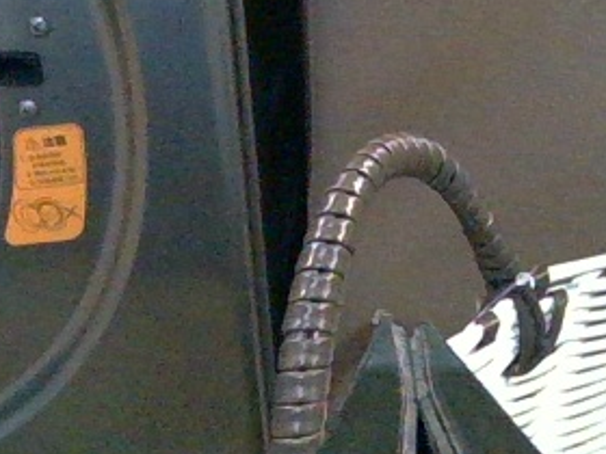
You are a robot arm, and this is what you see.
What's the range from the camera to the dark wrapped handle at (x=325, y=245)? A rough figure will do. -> 191 millimetres.
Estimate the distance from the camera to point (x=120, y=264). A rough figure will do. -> 398 millimetres.
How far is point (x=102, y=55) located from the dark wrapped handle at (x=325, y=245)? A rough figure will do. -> 185 millimetres.
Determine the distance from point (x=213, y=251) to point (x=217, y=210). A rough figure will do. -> 22 millimetres.
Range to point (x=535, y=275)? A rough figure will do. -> 287 millimetres.
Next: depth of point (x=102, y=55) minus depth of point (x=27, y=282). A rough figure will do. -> -71 millimetres.
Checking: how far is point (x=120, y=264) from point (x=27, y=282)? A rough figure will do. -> 48 millimetres.
